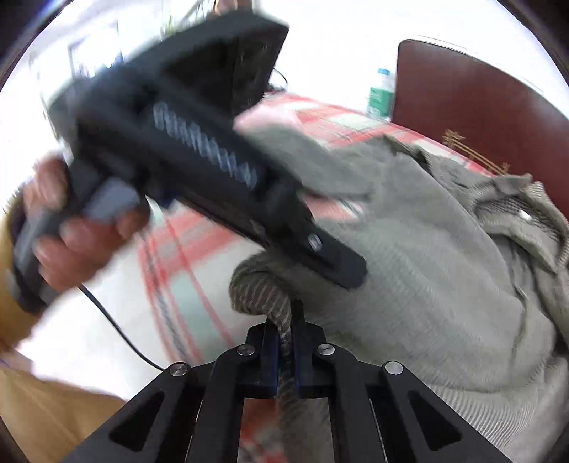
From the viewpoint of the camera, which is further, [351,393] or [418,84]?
[418,84]

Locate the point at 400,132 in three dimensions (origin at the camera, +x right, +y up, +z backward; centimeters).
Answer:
(25.6, 24.7, -38.5)

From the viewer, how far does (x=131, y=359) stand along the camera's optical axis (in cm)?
12.9

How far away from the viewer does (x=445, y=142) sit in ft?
1.198

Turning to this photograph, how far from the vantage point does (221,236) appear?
8.07 inches

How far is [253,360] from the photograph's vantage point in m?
0.072

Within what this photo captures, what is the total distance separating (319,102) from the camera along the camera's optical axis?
53.7cm

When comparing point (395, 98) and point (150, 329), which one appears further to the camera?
point (395, 98)

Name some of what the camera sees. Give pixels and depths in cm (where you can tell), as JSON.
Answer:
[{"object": "sweater", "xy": [409, 256]}, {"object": "bottle", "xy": [380, 92], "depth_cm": 40.9}]

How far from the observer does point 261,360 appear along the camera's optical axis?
7.3 cm

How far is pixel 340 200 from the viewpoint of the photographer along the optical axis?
0.207 metres

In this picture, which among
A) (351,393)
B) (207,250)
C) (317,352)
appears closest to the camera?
(351,393)

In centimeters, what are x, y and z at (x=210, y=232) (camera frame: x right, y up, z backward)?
(-7.4, 1.3, -21.0)

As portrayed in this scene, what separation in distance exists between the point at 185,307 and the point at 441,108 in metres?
0.587

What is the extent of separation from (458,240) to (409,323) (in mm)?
112

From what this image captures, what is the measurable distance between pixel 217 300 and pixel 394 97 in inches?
23.04

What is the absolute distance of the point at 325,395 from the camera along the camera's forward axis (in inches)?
2.50
